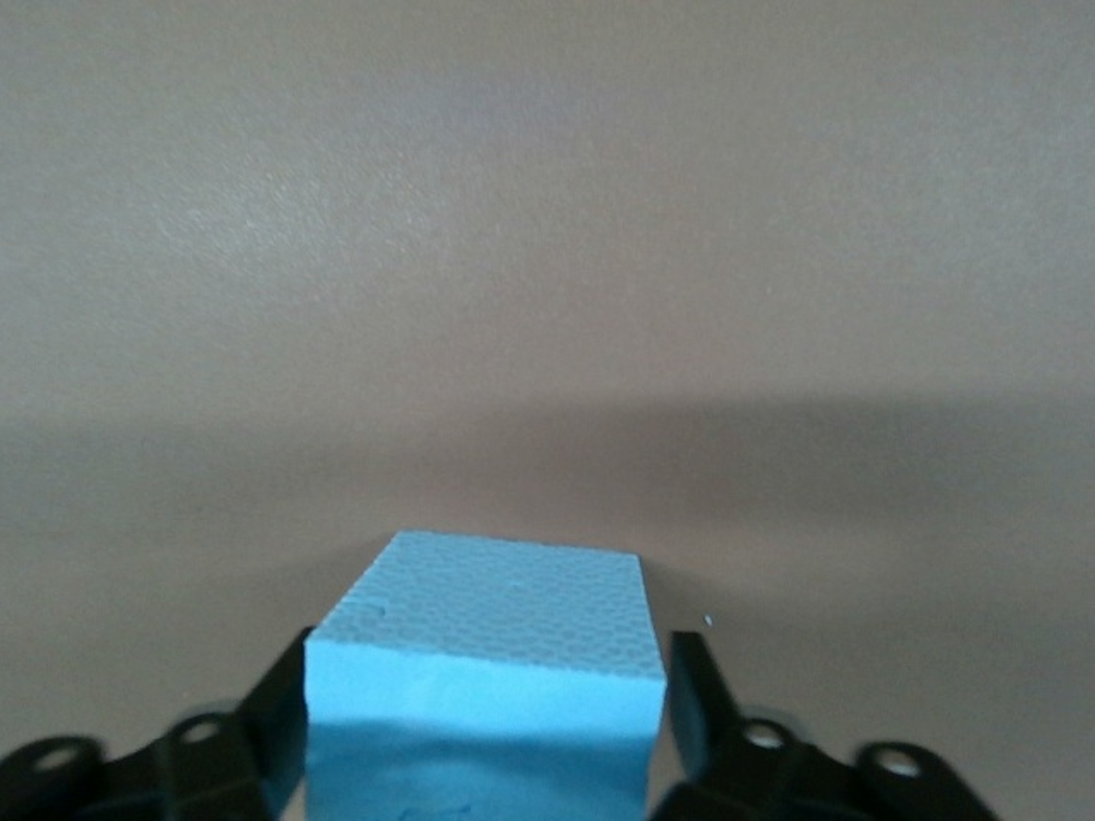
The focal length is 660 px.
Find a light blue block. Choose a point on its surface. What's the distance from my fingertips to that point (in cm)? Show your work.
Where the fingertips would meet: pixel (508, 654), depth ≈ 16.4 cm
Light blue block: pixel (485, 676), depth ≈ 11.0 cm
Forward = object depth - fingertip depth = 11.0 - 16.4 = -5.4 cm
Right of the fingertips ≈ 0.0 cm
Down from the fingertips ≈ -1.6 cm
Distance = sqrt(forward^2 + right^2 + down^2) = sqrt((-5.4)^2 + 0.0^2 + (-1.6)^2) = 5.6 cm
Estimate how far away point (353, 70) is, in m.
0.154
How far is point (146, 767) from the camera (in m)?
0.106
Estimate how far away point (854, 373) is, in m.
0.159
